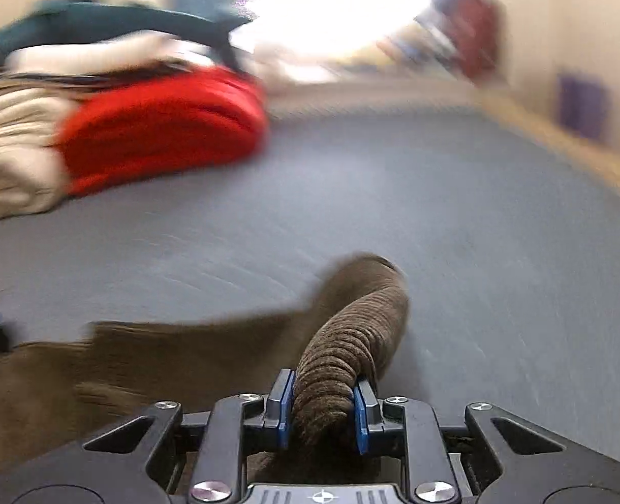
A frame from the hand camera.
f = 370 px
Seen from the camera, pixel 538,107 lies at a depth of 1.343 m.
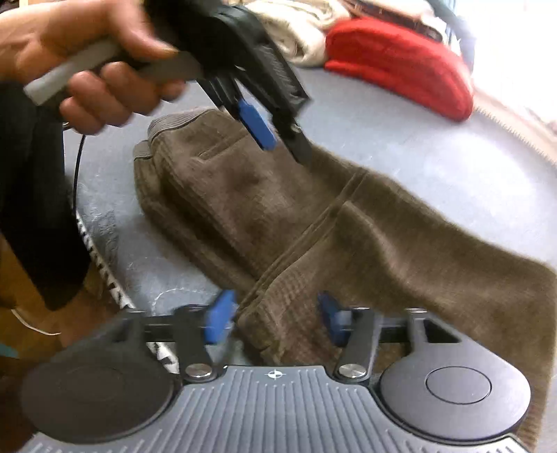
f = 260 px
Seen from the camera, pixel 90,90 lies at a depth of 0.117 m.
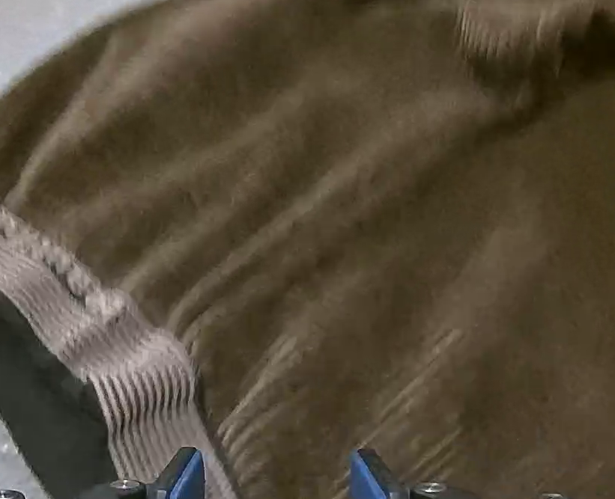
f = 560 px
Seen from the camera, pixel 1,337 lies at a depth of 0.195 m.
